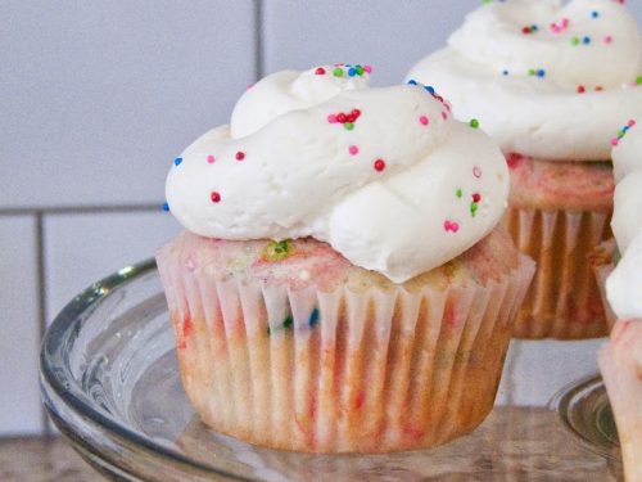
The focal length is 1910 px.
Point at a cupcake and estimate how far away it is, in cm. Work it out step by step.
Location: (342, 269)
Edge pixels: (322, 68), (361, 450)
Size in pixels = sqrt((361 - 322)^2 + (450 - 68)^2) = 384 px
Physical size: about 6.9 cm
Depth = focal length * physical size / size in pixels = 1910 * 6.9 / 384 = 34.3 cm
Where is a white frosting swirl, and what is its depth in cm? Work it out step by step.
Location: (343, 172)
Edge pixels: (176, 160), (507, 188)
Size in pixels = sqrt((507 - 176)^2 + (188 - 160)^2) = 332 px
Physical size: about 5.9 cm
Depth = focal length * physical size / size in pixels = 1910 * 5.9 / 332 = 33.9 cm
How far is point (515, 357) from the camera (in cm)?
39.6
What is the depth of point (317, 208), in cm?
33.5
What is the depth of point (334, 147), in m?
0.332
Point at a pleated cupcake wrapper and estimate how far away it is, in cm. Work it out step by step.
Location: (340, 360)
Edge pixels: (179, 355), (502, 363)
Size in pixels = sqrt((502 - 179)^2 + (363 - 355)^2) = 323 px
Physical size: about 5.9 cm
Depth = focal length * physical size / size in pixels = 1910 * 5.9 / 323 = 34.9 cm
